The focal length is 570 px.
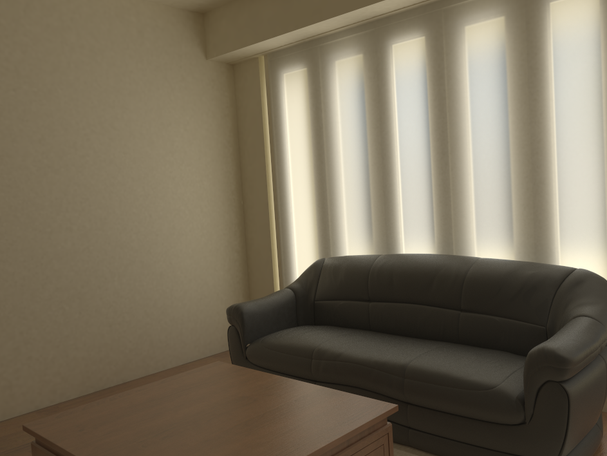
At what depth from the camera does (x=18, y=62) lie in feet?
12.8

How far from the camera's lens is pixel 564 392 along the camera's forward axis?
7.96 ft

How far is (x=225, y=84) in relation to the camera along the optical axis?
520cm

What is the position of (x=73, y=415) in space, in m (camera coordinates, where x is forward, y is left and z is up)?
(2.48, 1.00, -0.81)

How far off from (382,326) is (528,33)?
2.02m

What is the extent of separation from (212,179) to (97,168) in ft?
3.53

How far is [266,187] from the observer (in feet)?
16.7

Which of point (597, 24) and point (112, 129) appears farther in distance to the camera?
point (112, 129)

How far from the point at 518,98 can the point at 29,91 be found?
10.6ft

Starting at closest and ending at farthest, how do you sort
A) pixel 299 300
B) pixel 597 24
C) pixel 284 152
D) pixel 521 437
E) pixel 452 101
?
pixel 521 437 → pixel 597 24 → pixel 452 101 → pixel 299 300 → pixel 284 152

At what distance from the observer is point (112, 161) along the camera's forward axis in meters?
4.40

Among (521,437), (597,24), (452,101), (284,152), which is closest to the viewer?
(521,437)

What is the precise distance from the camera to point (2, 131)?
3.82 metres

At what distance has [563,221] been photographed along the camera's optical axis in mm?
3348

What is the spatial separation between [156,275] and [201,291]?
48cm

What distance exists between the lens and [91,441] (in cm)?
220

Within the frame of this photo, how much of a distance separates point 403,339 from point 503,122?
1.48 meters

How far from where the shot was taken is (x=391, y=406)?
2341 mm

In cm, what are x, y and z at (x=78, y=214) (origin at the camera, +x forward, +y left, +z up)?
(419, 165, 10)

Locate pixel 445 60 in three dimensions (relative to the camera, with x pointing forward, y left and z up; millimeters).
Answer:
(3777, -939, 1108)

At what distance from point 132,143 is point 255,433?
2.99 metres

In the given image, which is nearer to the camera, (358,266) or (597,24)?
(597,24)

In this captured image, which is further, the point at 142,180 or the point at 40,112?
the point at 142,180
